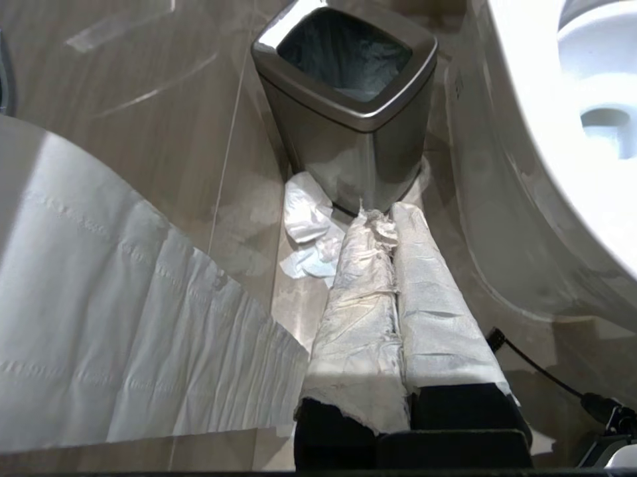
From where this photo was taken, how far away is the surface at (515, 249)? 23.5in
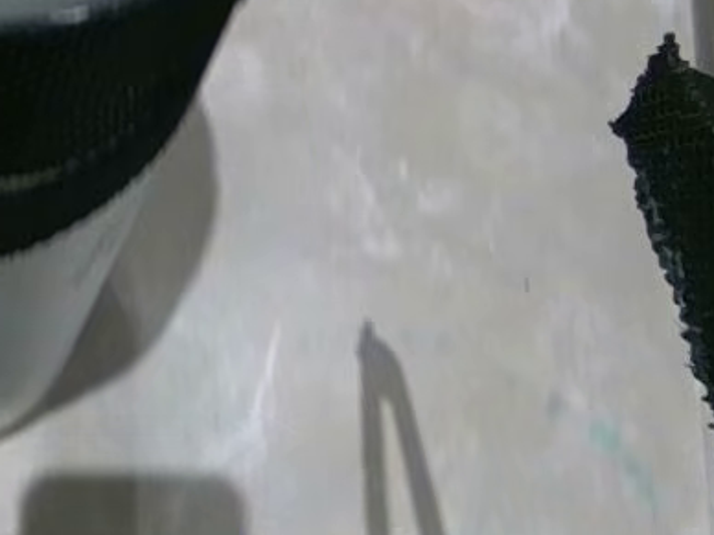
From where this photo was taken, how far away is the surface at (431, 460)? 11.4in
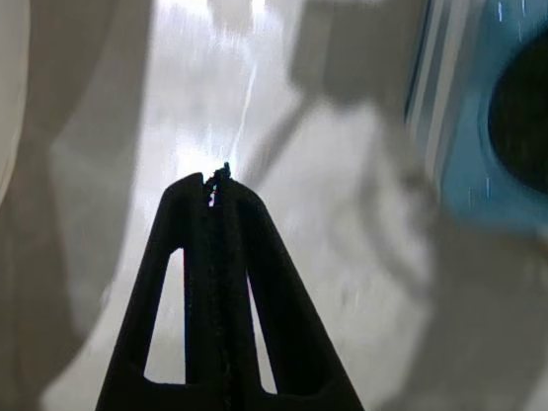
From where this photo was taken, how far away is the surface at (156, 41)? 16.3in
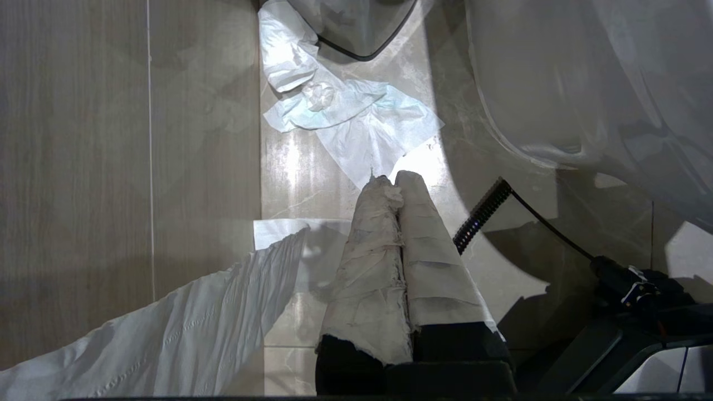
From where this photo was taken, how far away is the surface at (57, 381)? 3.5in
